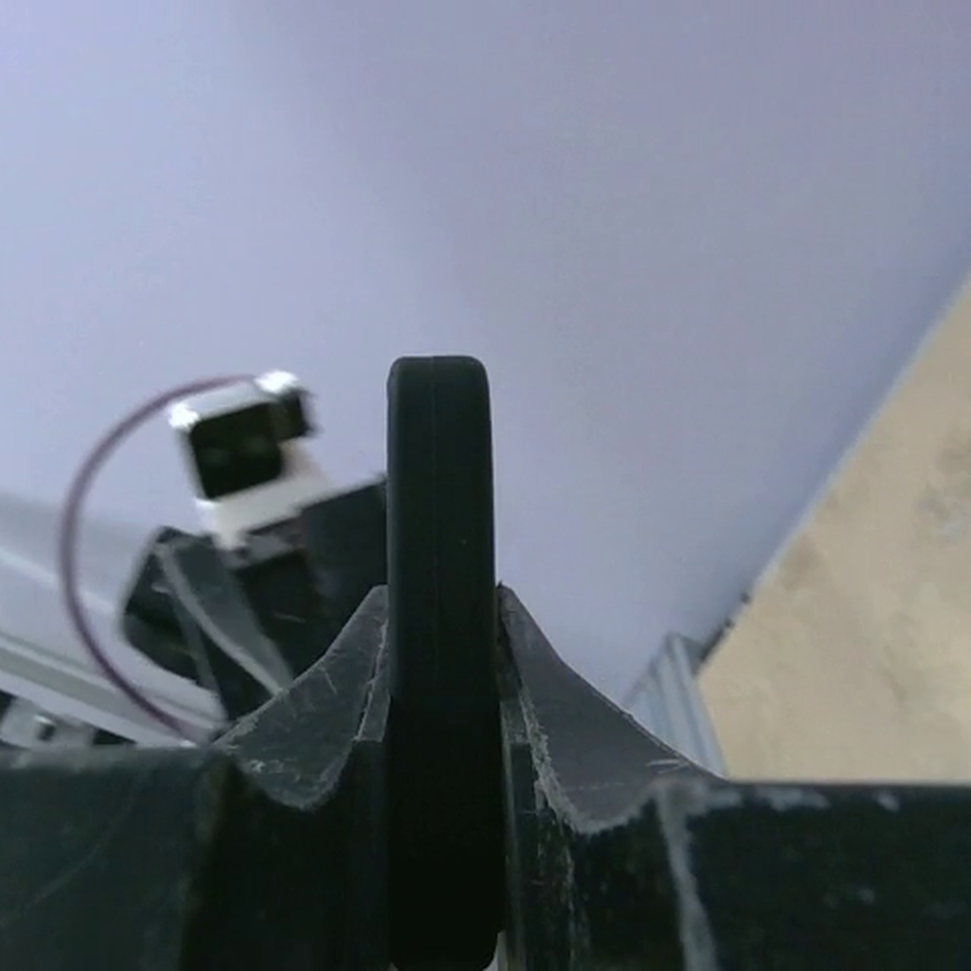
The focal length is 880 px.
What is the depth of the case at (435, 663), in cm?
10.5
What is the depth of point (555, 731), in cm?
9.0
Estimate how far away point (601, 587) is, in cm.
85.6
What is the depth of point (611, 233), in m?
0.71
